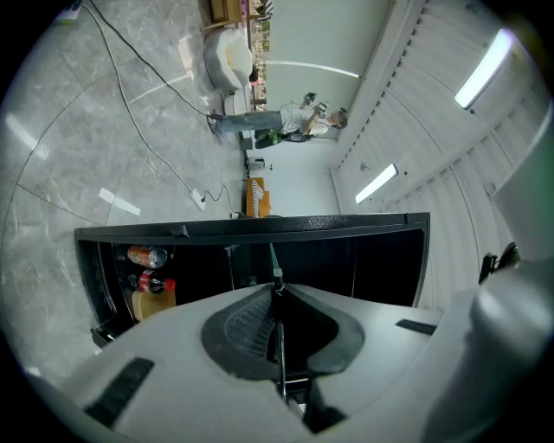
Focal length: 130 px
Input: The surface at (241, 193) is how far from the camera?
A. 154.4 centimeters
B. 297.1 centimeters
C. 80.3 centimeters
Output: B. 297.1 centimeters
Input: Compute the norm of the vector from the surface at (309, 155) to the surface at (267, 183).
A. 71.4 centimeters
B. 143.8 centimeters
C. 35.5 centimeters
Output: B. 143.8 centimeters
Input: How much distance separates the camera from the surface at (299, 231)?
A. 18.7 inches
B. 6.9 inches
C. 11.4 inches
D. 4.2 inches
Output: B. 6.9 inches
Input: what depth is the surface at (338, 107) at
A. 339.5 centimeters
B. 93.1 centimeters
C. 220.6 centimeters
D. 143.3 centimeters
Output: C. 220.6 centimeters
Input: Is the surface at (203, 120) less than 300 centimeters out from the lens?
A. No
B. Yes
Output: B. Yes
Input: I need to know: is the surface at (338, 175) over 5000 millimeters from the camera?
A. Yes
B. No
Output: B. No
